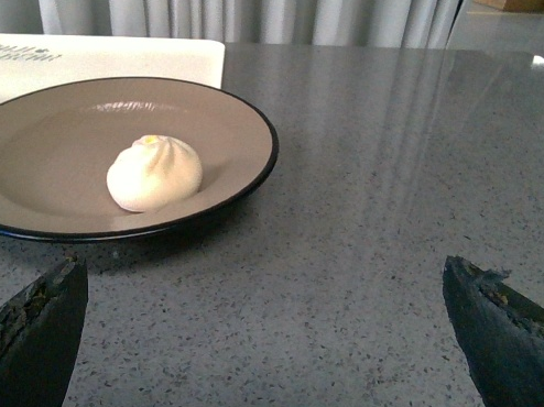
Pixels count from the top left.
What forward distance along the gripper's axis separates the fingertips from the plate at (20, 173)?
approx. 18.3 cm
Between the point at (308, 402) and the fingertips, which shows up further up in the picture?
the fingertips
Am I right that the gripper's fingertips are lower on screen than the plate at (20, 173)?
yes
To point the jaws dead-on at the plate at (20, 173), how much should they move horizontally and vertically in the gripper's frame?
14.6 cm to the left, 8.2 cm down
